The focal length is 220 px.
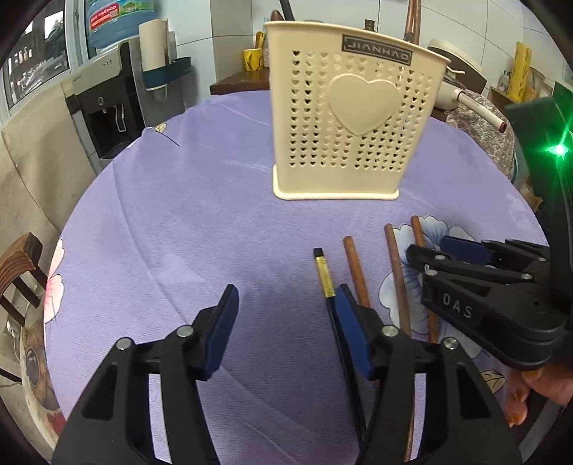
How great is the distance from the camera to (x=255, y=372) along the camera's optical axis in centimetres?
11.1

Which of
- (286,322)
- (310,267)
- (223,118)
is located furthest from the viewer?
(223,118)

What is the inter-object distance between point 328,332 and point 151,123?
0.78 m

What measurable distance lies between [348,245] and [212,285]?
10.5 centimetres

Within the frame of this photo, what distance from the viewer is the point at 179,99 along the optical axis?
66.6cm

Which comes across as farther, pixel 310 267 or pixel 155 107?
pixel 155 107

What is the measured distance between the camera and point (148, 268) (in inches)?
6.03

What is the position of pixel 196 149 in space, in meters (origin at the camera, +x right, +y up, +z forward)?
(-0.122, 0.112, 0.267)

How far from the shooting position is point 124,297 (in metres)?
0.14

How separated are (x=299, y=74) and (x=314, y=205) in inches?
4.59

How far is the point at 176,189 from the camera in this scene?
8.44 inches

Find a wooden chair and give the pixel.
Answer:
[18, 272]

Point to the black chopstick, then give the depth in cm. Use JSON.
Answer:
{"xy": [324, 275], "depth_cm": 14.9}

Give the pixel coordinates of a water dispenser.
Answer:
(104,107)

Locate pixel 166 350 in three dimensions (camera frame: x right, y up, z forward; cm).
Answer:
(-4.2, -4.2, 6.1)

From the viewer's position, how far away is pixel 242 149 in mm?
264

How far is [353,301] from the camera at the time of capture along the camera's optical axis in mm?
98

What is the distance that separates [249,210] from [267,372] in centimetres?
13.5

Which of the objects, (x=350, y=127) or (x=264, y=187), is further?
(x=264, y=187)

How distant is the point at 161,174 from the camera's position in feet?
0.77
